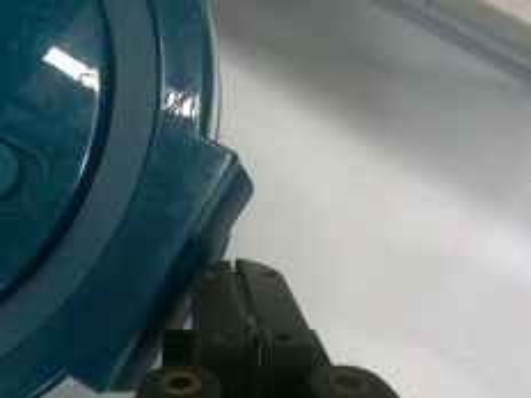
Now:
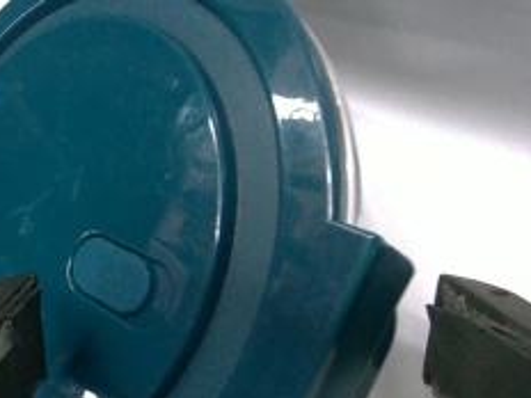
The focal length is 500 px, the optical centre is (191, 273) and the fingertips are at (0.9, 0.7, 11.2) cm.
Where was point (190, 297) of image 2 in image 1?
[60, 190]
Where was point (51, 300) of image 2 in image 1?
out of view
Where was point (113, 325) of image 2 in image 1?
out of view
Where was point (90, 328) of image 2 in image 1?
out of view
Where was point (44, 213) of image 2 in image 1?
out of view
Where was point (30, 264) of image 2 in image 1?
out of view
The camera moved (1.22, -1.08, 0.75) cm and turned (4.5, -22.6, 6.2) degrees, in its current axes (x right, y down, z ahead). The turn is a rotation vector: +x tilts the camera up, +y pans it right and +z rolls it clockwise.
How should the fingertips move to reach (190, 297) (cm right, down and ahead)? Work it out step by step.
In image 1: (60, 190)
Lens distortion: small
Without the rotation = (60, 190) rotated by (-4.5, 22.6, -6.2) degrees = (255, 235)
Parallax in x = 255 - 190 = 65 px
Pixels from centre = 255 - 191 = 64 px
Depth = (focal length · move right - pixels from centre · move ahead) / parallax = (500 · 1.22 - 64 · 0.75) / 65 = (610 - 48) / 65 = 562 / 65 = 8.6 cm
Right of the camera = (x - centre x) · depth / focal length = (190 - 191) · 8.6 / 500 = 0.0 cm
Down from the camera = (y - centre y) · depth / focal length = (297 - 273) · 8.6 / 500 = 0.4 cm
From the fingertips = (right, down, depth) - fingertips = (0.0, 0.4, 8.6) - (0.9, 0.7, 11.2) = (-0.9, -0.3, -2.6) cm
Between the fingers? maybe
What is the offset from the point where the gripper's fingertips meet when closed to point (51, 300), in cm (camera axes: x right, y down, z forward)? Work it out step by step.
In image 1: out of view, so can't triangulate
Estimated depth ≈ 9.6 cm
Right of the camera = (x - centre x) · depth / focal length = (51 - 191) · 9.6 / 500 = -2.7 cm
Down from the camera = (y - centre y) · depth / focal length = (300 - 273) · 9.6 / 500 = 0.5 cm
From the fingertips = (right, down, depth) - fingertips = (-2.7, 0.5, 9.6) - (0.9, 0.7, 11.2) = (-3.6, -0.2, -1.6) cm
Between the fingers? maybe
